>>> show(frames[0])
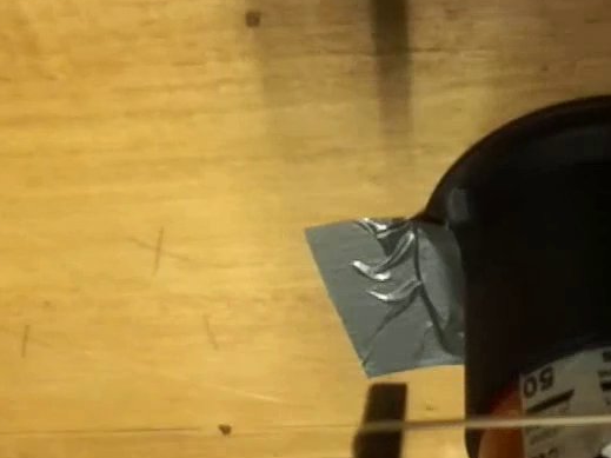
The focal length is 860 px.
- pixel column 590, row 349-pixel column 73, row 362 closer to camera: Pixel column 590, row 349.
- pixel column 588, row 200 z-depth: 211 millimeters.
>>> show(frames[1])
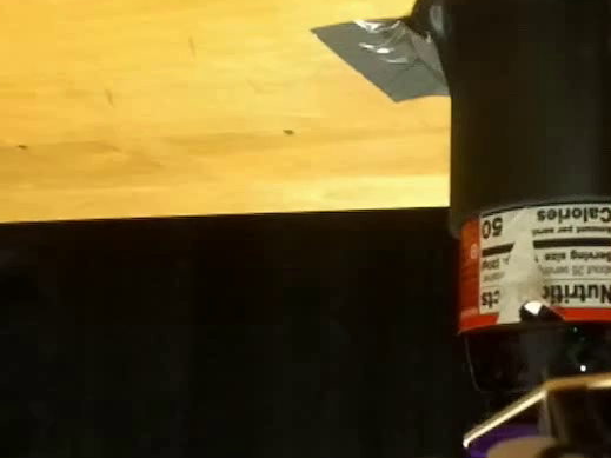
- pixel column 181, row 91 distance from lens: 365 millimeters.
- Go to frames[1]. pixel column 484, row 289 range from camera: 246 millimeters.
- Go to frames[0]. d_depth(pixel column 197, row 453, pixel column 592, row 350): 177 millimeters.
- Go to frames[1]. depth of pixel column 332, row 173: 474 millimeters.
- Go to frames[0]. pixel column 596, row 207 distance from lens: 208 millimeters.
